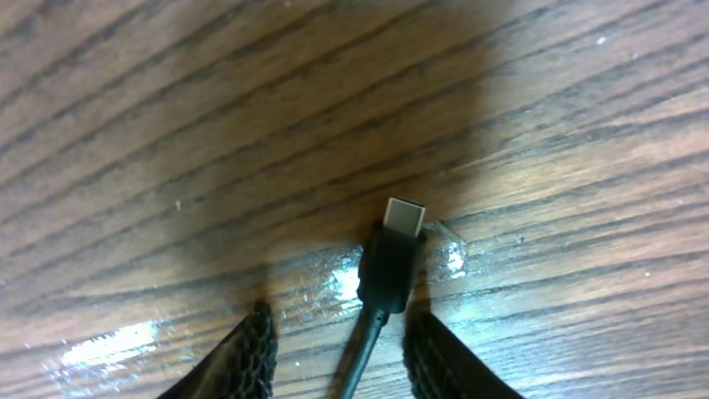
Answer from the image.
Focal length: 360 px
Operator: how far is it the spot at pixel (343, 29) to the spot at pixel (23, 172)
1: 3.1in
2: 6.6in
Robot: 1: 3.1in
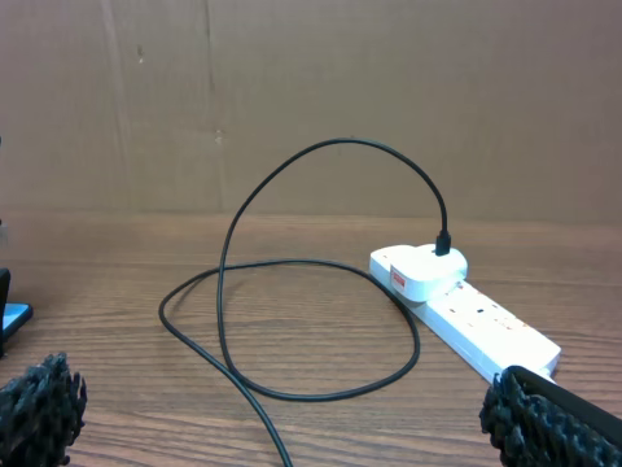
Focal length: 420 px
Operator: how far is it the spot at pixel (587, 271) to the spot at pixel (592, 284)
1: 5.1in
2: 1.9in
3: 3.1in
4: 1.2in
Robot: 4: 1.2in
